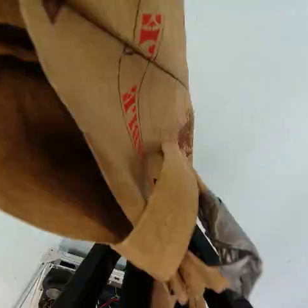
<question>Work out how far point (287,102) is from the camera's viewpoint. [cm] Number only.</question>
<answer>51.7</answer>
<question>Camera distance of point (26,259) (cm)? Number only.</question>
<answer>60.7</answer>
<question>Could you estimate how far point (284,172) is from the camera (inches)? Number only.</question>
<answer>23.1</answer>
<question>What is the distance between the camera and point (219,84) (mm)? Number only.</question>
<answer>487</answer>
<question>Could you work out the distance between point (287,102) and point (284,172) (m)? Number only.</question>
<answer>0.260</answer>
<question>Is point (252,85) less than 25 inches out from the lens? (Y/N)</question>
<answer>Y</answer>
